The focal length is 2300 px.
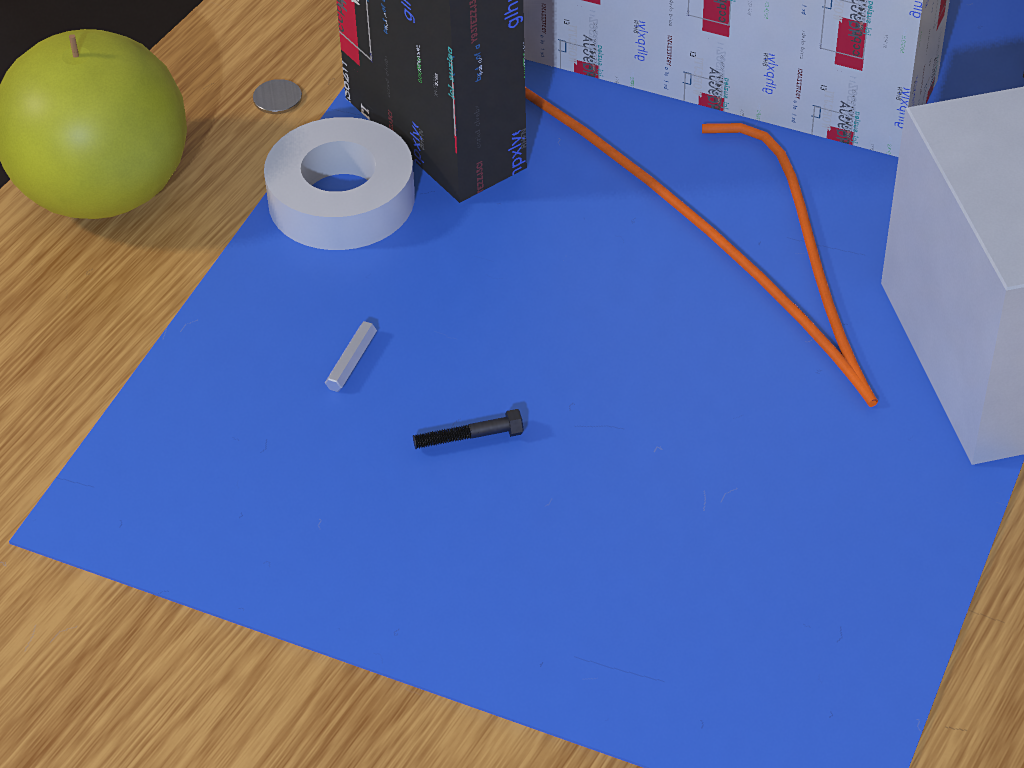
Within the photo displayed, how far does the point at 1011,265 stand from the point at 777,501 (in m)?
0.13

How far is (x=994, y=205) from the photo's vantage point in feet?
2.76

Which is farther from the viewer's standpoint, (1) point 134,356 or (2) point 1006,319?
(1) point 134,356

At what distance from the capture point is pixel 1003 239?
0.83m

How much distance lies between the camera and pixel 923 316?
35.65 inches

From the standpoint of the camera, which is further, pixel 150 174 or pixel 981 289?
pixel 150 174

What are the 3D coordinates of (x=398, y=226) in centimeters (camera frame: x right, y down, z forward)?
(-4.8, -6.7, 97.8)

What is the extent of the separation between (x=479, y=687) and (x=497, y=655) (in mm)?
15

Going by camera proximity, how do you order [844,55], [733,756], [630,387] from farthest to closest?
1. [844,55]
2. [630,387]
3. [733,756]

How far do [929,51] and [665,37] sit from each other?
0.374ft

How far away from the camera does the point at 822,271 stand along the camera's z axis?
3.120 ft

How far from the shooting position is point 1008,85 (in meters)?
1.03

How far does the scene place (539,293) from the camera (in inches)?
37.44

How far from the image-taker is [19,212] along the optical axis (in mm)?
992

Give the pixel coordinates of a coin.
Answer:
(277, 96)

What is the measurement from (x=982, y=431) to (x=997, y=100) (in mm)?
127

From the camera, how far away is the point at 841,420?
2.955 feet

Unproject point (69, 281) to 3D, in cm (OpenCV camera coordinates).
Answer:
(-18.5, -4.3, 96.3)
